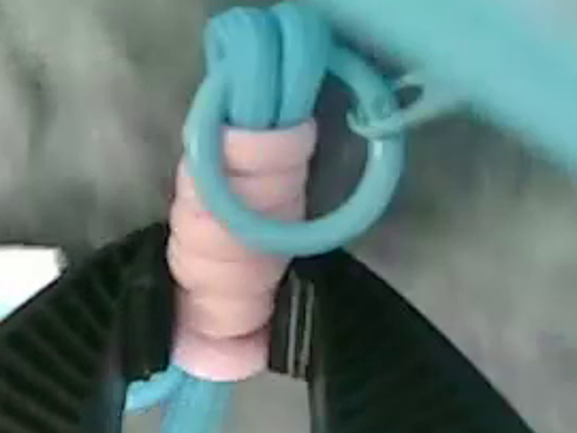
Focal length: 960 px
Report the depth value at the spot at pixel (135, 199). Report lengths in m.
Around 0.122 metres.

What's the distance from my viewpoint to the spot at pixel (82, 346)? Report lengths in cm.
Around 10.4 centimetres.

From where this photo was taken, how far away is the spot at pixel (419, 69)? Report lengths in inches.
Around 4.4 inches.

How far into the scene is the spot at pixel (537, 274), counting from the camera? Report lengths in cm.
Around 12.9 centimetres.

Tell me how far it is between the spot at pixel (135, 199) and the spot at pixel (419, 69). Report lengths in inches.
Around 1.6 inches.

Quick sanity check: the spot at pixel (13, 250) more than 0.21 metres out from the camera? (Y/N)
N.

